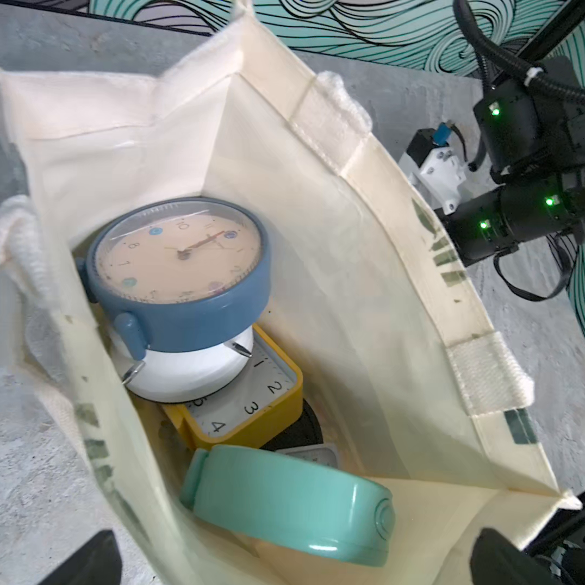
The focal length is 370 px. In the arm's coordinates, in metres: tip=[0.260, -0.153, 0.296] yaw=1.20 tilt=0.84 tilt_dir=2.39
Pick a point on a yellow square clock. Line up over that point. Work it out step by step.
Yellow square clock: at (257, 404)
Spot straight below the gripper: (209, 490)
Offset right in the image ≈ 0.044 m
Offset up in the image ≈ 0.056 m
Image right, in the arm's axes = (cos(yaw), sin(yaw)) = (cos(1.20), sin(1.20)) = (0.362, 0.932)
Image up, in the arm's axes = (-sin(yaw), cos(yaw)) = (-0.932, 0.362)
Move = offset right × image right + offset up × image up = 0.044 × (0.362, 0.932) + 0.056 × (-0.932, 0.362) = (-0.036, 0.061) m
New position = tip + move = (0.260, -0.153) + (-0.036, 0.061) = (0.224, -0.092) m
Distance to move = √((-0.036)² + 0.061²) = 0.071 m
Lined up before the move (within 0.02 m)? 0.071 ≥ 0.02, so no
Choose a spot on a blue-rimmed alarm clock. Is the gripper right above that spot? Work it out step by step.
Blue-rimmed alarm clock: at (174, 270)
Spot straight below the gripper: (209, 490)
Offset right in the image ≈ -0.031 m
Offset up in the image ≈ 0.127 m
Image right, in the arm's axes = (cos(yaw), sin(yaw)) = (cos(1.20), sin(1.20)) = (0.362, 0.932)
Image up, in the arm's axes = (-sin(yaw), cos(yaw)) = (-0.932, 0.362)
Move = offset right × image right + offset up × image up = -0.031 × (0.362, 0.932) + 0.127 × (-0.932, 0.362) = (-0.130, 0.017) m
New position = tip + move = (0.260, -0.153) + (-0.130, 0.017) = (0.130, -0.136) m
Distance to move = √((-0.130)² + 0.017²) = 0.131 m
Lined up (within 0.02 m)? 0.131 ≥ 0.02, so no
